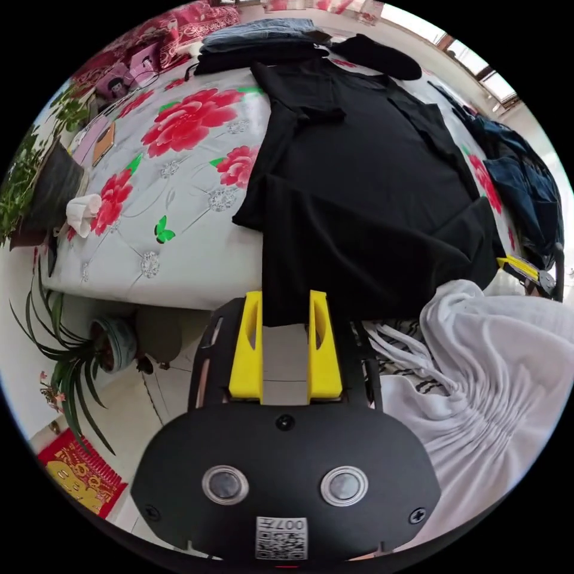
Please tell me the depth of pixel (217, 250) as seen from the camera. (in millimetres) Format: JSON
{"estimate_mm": 194}
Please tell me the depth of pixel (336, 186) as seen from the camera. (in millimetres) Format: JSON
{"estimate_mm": 195}
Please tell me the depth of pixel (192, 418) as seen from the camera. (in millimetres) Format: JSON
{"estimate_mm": 44}
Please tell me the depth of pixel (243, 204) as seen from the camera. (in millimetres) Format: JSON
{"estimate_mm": 181}
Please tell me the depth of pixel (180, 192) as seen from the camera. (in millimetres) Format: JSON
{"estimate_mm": 191}
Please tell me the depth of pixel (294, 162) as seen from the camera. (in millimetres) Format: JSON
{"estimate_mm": 190}
